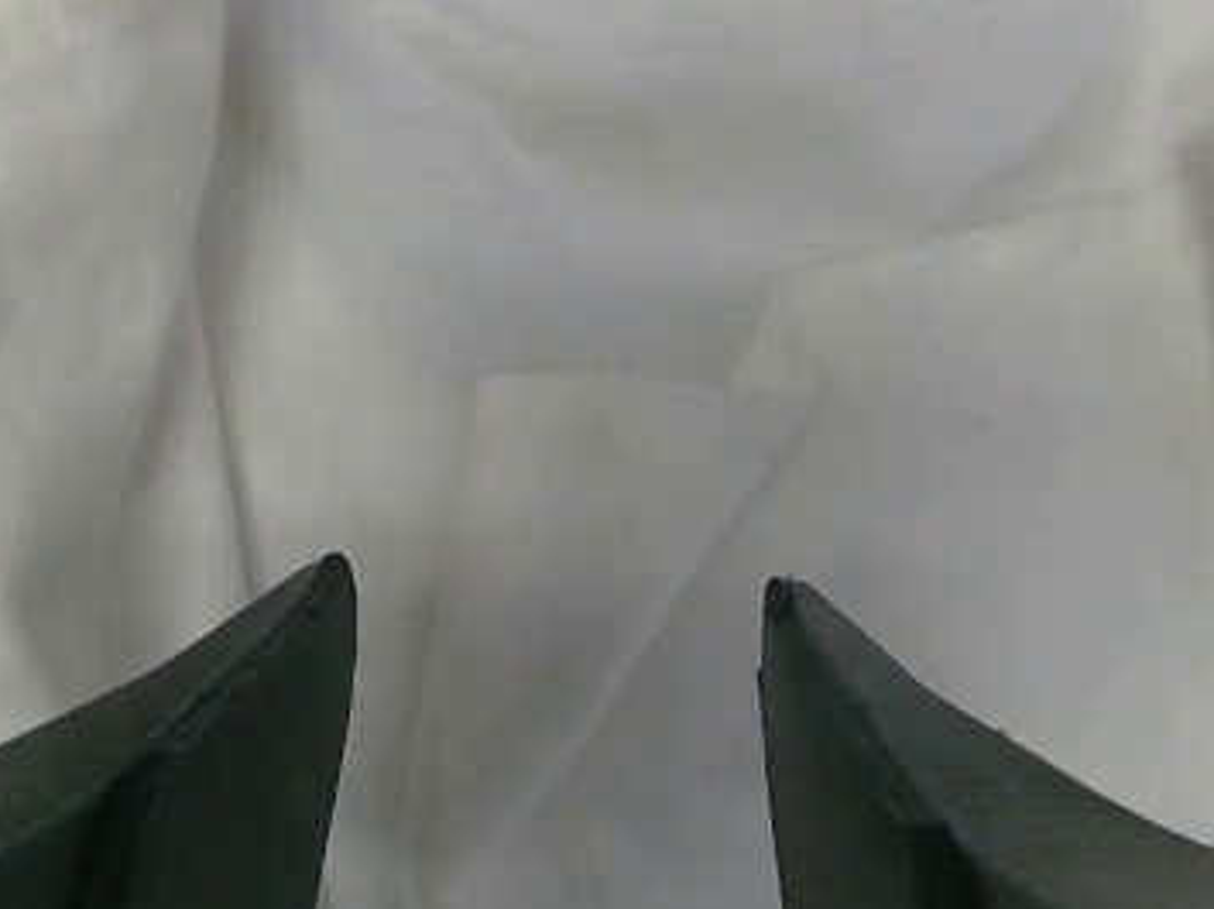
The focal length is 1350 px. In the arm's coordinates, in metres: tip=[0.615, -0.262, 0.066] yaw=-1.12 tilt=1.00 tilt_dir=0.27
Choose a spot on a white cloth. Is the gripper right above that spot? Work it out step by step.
White cloth: pixel (1013, 210)
Spot straight below the gripper: (493, 596)
Offset right in the picture ≈ 0.079 m
Offset up in the picture ≈ 0.060 m
Picture right, in the arm's axes = (cos(yaw), sin(yaw)) = (cos(-1.12), sin(-1.12)) = (0.436, -0.900)
Picture up, in the arm's axes = (-sin(yaw), cos(yaw)) = (0.900, 0.436)
Move = offset right · picture right + offset up · picture up = 0.079 · (0.436, -0.900) + 0.060 · (0.900, 0.436) = (0.088, -0.045) m
Target = tip + move = (0.615, -0.262) + (0.088, -0.045) = (0.703, -0.307) m
Length of the move = √(0.088² + (-0.045)²) = 0.099 m
Lined up (within 0.02 m)? 0.099 ≥ 0.02, so no
